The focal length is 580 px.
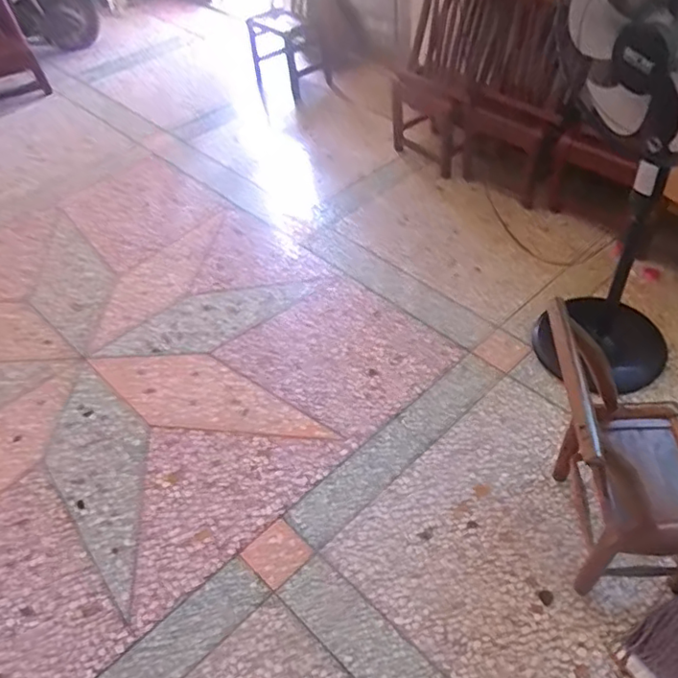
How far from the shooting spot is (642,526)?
1.079 meters

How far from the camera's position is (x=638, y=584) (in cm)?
127.5

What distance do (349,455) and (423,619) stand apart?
51.1 cm

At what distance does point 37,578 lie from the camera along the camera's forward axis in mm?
1471

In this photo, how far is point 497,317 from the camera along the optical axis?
1.943 m

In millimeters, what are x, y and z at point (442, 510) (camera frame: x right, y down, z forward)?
(284, 467, 1486)

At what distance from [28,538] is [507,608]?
49.30 inches

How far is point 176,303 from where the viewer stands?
7.066 feet

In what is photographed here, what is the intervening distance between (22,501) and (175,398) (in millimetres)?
493

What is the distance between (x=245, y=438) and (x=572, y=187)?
4.921 feet

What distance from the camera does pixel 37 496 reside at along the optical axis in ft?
5.439

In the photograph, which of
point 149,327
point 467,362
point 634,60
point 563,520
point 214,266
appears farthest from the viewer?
point 214,266

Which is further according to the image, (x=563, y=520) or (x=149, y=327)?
(x=149, y=327)

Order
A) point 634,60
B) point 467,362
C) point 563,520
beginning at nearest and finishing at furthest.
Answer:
1. point 634,60
2. point 563,520
3. point 467,362

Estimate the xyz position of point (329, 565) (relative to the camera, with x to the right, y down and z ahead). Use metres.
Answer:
(-0.019, 0.583, 1.421)

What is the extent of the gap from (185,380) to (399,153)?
154.8 centimetres

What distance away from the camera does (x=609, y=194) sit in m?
2.055

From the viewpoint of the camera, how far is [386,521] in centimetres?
148.9

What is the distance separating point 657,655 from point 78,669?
1318 mm

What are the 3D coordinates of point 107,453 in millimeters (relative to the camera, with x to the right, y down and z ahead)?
(-670, 350, 1757)

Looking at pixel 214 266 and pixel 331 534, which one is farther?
pixel 214 266

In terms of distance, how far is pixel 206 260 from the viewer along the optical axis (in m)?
2.368

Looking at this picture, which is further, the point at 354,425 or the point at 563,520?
the point at 354,425
